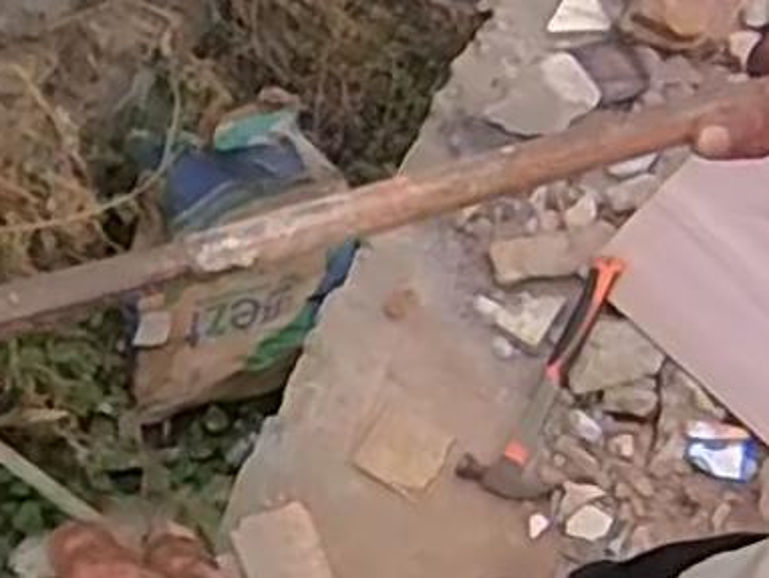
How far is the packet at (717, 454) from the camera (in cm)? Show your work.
Opposite edges: (685, 451), (758, 451)
Physical size across the line of sight: about 8.9 cm
Apparent size = 758 - 685 = 73 px
Focal length: about 1260 px
Depth = focal length * physical size / apparent size = 1260 * 8.9 / 73 = 153.6 cm
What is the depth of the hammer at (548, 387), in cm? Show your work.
Opposite edges: (625, 263), (476, 483)
Physical size across the line of sight: about 33.3 cm
Apparent size = sqrt((625 - 476)^2 + (483 - 263)^2) = 266 px
Depth = focal length * physical size / apparent size = 1260 * 33.3 / 266 = 157.7 cm
